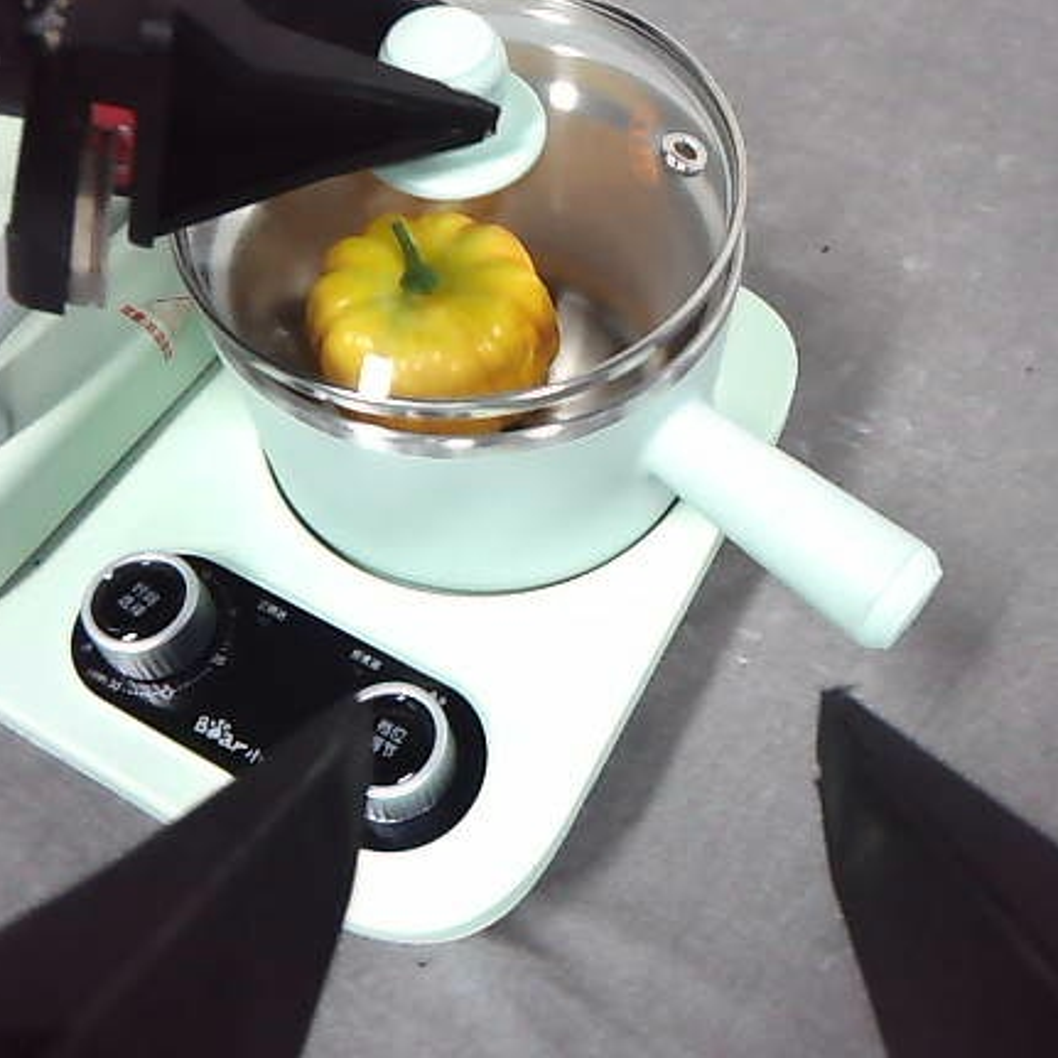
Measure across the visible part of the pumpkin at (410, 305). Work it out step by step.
Real span ≈ 7.8 cm
Edges: (308, 305), (553, 305)
Span in the image = 553 - 308 = 245 px
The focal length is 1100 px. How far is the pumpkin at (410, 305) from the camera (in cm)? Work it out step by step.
Depth = focal length * real span / span in the image = 1100 * 7.8 / 245 = 35.0 cm
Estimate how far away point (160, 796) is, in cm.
31.2
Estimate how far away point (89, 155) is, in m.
0.224
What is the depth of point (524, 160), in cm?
28.6
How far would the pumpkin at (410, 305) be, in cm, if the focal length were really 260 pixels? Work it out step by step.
Depth = focal length * real span / span in the image = 260 * 7.8 / 245 = 8.3 cm
